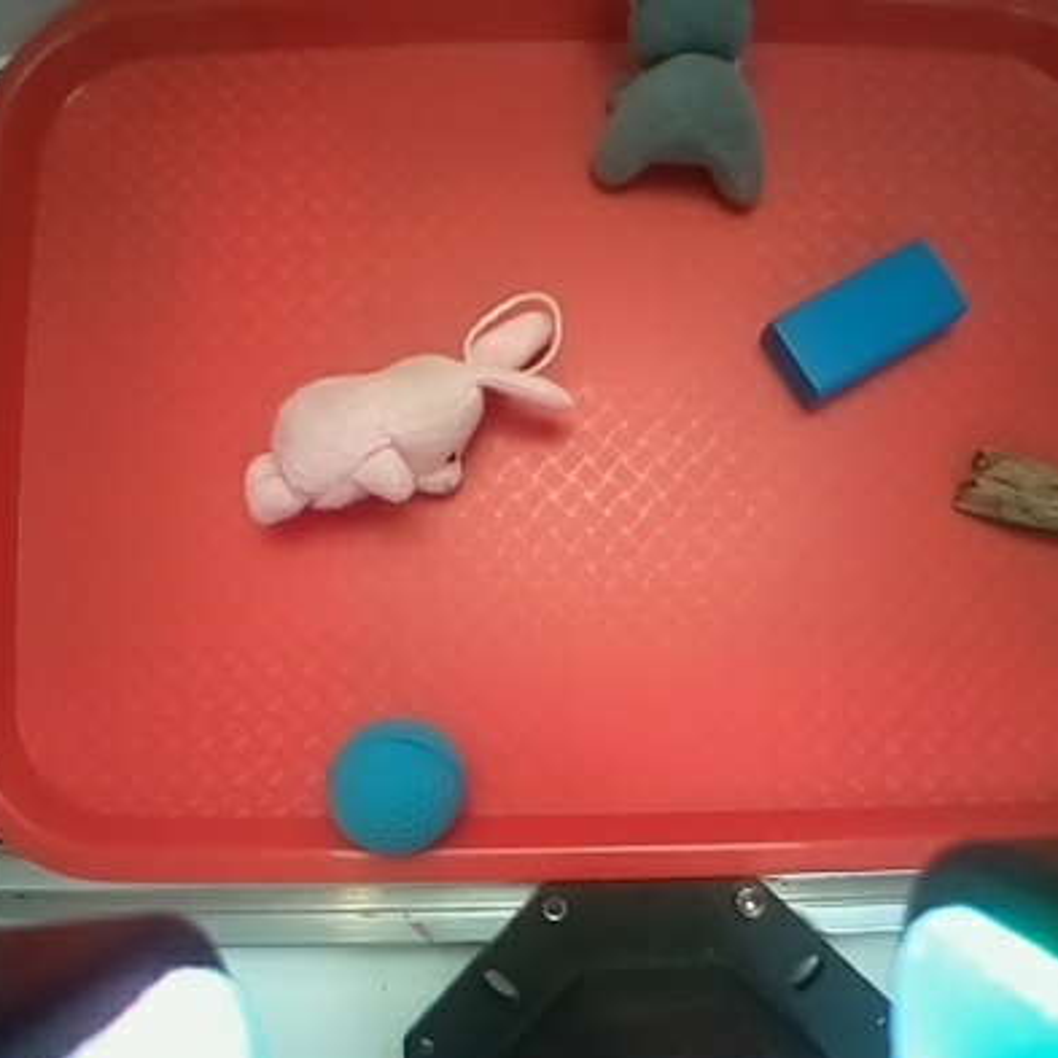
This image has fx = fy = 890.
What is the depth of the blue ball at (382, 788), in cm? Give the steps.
Actual size ≈ 3.9 cm
Edges: (329, 788), (464, 788)
Size in the image = 464 - 329 = 135 px
Depth = focal length · actual size / size in the image = 890 · 3.9 / 135 = 25.7 cm
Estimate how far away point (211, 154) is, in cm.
28.9
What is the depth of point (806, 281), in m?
0.293
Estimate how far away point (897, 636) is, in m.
0.287
